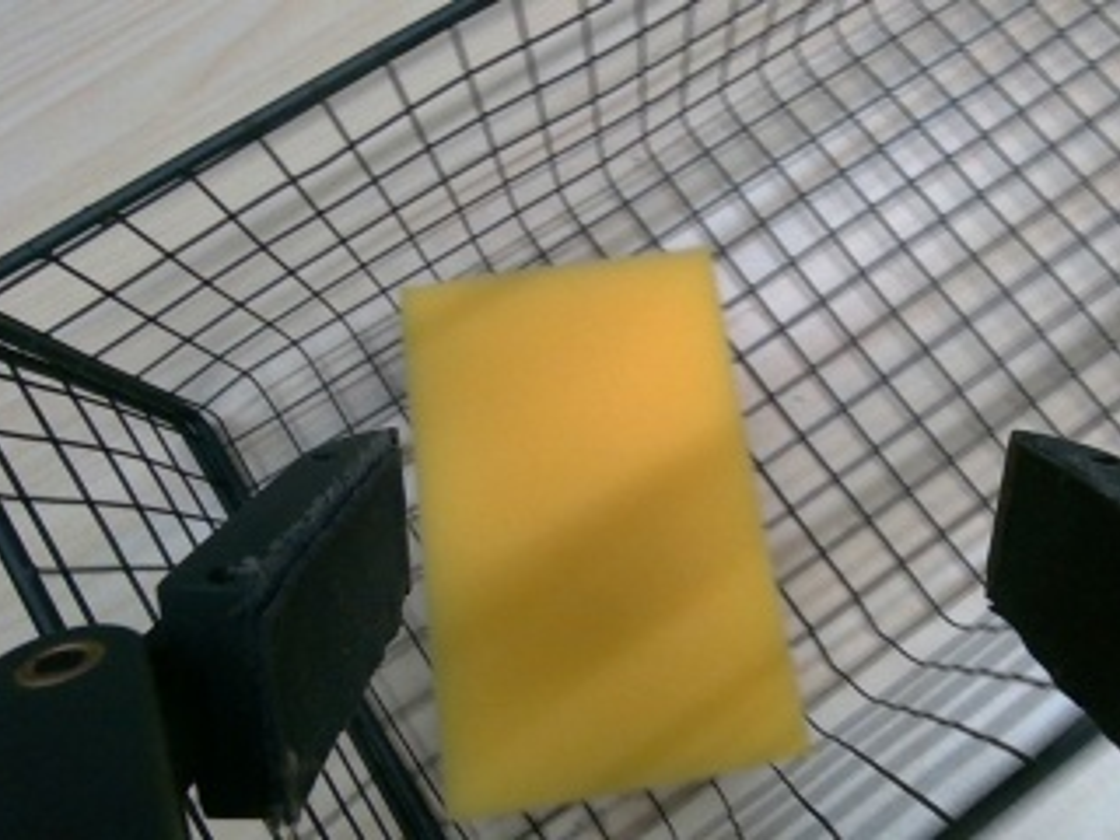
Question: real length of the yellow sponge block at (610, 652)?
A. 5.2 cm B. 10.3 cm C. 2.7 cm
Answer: B

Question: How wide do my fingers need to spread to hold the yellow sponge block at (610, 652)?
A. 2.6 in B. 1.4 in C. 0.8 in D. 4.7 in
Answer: A

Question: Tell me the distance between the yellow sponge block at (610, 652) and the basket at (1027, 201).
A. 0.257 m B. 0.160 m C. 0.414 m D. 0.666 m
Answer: B

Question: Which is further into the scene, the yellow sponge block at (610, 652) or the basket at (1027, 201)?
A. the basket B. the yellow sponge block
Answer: A

